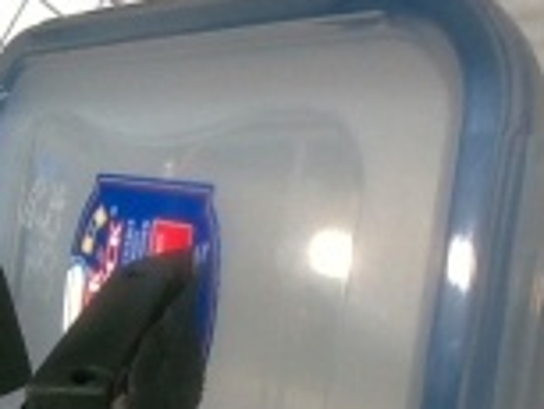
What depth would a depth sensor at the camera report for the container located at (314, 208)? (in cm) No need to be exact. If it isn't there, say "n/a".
8 cm
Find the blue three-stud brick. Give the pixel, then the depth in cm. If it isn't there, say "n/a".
n/a
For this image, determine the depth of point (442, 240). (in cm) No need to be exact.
7 cm
